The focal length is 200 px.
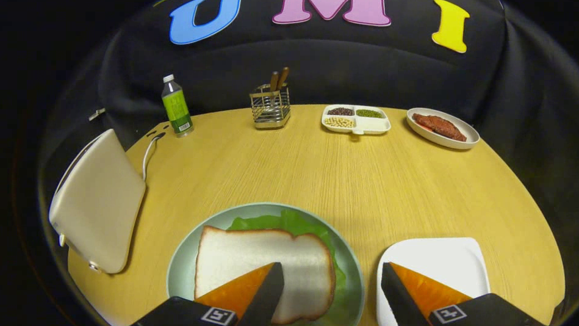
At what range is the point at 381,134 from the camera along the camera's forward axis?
404mm

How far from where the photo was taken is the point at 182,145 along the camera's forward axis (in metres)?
0.489

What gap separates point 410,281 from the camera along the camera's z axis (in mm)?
87

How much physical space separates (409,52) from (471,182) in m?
0.488

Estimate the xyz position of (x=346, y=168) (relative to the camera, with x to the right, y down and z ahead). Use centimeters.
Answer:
(9.3, 0.9, 31.8)

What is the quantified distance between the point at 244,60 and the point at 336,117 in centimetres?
38.9

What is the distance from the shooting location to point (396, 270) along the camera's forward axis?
10.7 cm

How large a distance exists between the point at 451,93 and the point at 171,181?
867 mm

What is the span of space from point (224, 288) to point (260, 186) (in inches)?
8.48

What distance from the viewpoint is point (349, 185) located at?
0.283 metres

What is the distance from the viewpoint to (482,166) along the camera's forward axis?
10.93 inches

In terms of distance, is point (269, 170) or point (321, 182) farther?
point (269, 170)

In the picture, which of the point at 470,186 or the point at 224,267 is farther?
the point at 470,186

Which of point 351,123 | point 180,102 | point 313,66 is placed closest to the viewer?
point 351,123

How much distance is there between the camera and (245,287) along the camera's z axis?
10.2 cm

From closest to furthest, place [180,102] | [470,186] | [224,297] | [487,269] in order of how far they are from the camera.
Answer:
[224,297] → [487,269] → [470,186] → [180,102]

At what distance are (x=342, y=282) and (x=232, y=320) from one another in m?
0.128

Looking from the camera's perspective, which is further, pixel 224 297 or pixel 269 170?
pixel 269 170

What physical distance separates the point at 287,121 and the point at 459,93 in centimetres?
61.6

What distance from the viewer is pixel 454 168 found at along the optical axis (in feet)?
0.932

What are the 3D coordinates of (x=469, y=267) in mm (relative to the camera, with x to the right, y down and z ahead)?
(198, 131, 125)

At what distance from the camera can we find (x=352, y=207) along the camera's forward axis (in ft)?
0.813

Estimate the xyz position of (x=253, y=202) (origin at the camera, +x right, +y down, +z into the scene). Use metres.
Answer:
(-0.053, 0.063, 0.281)
